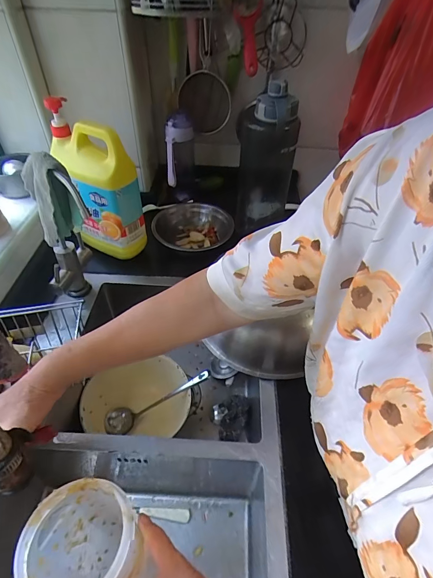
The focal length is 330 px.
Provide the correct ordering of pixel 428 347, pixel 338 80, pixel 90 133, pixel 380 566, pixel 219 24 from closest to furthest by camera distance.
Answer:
1. pixel 428 347
2. pixel 380 566
3. pixel 90 133
4. pixel 219 24
5. pixel 338 80

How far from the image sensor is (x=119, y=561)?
251 mm

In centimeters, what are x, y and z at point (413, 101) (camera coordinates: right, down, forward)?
(39.3, -37.3, 66.1)

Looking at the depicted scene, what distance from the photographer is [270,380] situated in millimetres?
546

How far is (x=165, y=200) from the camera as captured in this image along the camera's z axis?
894mm

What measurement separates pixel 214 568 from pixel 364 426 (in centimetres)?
43.0

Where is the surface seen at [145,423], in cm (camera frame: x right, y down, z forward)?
(-14.3, 27.2, 67.0)

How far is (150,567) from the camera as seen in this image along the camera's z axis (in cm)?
33.0

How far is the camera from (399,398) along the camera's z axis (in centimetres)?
27.3

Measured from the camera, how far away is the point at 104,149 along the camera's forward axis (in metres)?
0.608

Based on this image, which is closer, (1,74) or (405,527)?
(405,527)

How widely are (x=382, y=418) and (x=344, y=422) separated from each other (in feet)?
0.130

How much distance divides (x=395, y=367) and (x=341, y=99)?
79.9 centimetres

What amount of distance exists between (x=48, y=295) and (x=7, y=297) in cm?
7.4

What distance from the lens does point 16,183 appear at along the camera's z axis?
718 millimetres

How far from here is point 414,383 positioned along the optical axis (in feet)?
0.855

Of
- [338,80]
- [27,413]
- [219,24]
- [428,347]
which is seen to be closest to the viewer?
[428,347]

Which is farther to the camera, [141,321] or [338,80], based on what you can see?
[338,80]

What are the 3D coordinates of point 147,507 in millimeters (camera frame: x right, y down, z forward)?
(-123, 386, 586)

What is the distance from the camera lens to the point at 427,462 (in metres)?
0.243

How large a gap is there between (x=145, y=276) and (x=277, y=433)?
404mm

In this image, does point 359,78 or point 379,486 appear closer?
point 379,486

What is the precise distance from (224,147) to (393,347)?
2.720 feet
